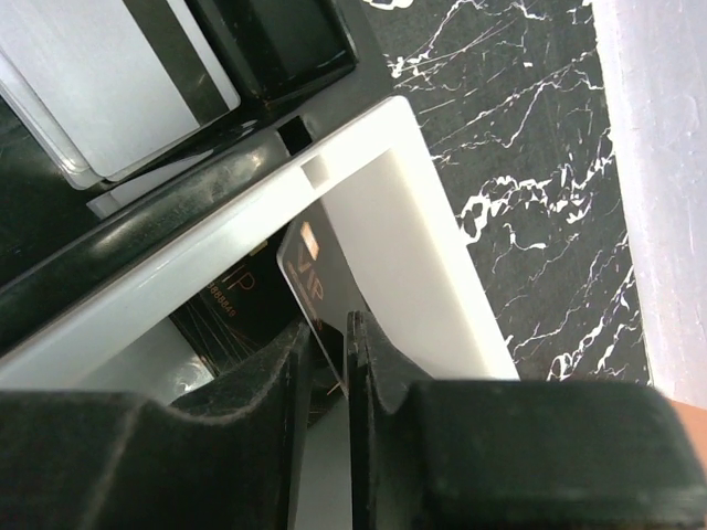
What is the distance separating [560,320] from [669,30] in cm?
21.9

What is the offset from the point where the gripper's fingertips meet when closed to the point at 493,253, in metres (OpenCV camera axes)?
(0.094, -0.027, 0.121)

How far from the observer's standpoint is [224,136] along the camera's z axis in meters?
0.137

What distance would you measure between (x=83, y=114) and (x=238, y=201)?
0.237 ft

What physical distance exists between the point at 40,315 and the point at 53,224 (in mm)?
77

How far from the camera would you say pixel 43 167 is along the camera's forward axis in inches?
5.24

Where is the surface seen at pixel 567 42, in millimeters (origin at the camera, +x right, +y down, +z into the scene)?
(145, -154, 292)

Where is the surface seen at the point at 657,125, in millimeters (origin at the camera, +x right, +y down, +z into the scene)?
(240, -114, 340)

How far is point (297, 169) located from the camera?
0.098 metres

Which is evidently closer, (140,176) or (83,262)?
(83,262)

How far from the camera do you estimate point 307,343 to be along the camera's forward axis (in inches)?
4.50

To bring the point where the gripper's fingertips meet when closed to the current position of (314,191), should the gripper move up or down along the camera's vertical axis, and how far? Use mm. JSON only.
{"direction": "up", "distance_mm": 35}

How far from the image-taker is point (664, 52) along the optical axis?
1.022ft

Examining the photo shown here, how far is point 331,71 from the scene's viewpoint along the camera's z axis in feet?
0.373

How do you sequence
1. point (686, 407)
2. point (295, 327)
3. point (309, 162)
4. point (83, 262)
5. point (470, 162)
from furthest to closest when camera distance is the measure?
point (686, 407) → point (470, 162) → point (295, 327) → point (309, 162) → point (83, 262)

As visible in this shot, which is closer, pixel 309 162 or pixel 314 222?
pixel 309 162

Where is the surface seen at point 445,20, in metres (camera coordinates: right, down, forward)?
(0.048, -0.131, 0.226)

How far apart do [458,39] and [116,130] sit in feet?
0.601

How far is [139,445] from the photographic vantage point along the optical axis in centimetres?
3.1

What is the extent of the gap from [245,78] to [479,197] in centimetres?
15.9

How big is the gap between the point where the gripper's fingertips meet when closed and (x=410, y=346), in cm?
3.7

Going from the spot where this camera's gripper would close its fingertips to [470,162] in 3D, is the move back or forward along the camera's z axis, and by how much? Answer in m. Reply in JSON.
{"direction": "forward", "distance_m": 0.099}

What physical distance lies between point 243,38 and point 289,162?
0.206ft

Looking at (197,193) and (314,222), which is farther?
(314,222)

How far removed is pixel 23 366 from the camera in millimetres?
74

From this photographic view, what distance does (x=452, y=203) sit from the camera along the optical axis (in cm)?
24.4

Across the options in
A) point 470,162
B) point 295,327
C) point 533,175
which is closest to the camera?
point 295,327
